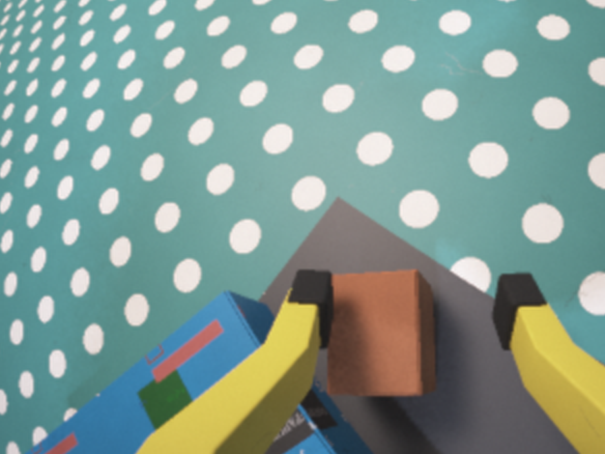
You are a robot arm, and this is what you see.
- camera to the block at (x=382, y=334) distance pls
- 120mm.
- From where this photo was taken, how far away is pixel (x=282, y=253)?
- 176mm.
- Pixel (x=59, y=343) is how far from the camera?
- 210mm.
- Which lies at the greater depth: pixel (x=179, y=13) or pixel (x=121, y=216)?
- Pixel (x=179, y=13).
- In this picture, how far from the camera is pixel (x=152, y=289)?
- 196mm.
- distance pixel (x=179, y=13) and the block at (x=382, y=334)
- 235mm.
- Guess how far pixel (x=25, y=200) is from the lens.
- 260mm.
